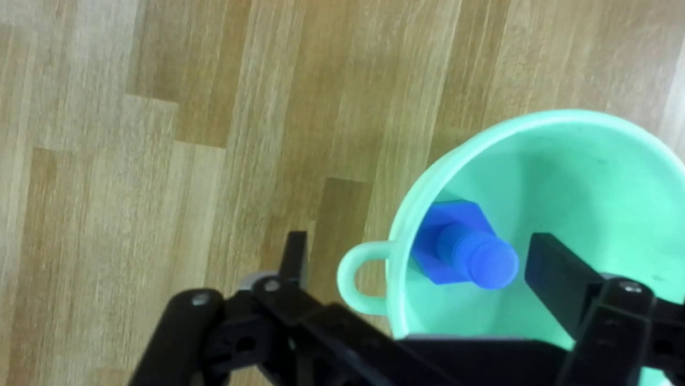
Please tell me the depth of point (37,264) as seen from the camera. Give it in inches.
9 in
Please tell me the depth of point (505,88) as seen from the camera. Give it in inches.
9 in
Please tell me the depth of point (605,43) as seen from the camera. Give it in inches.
9 in
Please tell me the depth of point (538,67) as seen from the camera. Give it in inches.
9 in
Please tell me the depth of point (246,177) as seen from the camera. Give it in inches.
9 in
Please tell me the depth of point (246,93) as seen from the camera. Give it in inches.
9 in
